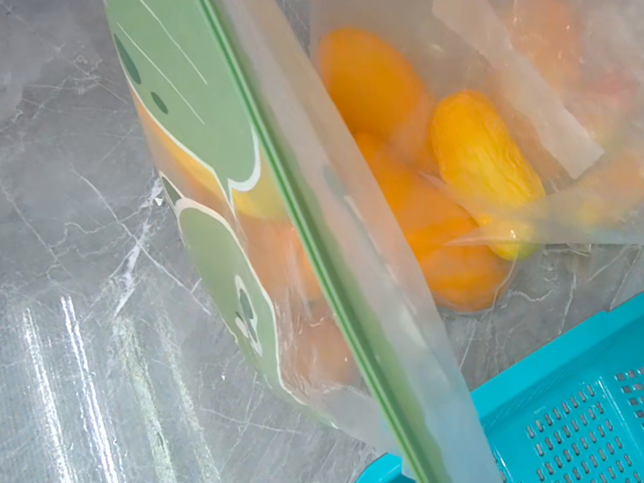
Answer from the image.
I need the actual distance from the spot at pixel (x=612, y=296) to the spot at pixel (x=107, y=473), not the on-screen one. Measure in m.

0.407 m

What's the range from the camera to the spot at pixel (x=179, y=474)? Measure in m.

0.372 m

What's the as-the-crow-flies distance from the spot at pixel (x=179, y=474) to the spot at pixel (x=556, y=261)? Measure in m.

0.329 m

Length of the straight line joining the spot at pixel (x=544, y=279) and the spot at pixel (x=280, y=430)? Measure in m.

0.241 m

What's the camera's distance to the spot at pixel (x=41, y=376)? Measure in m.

0.399 m

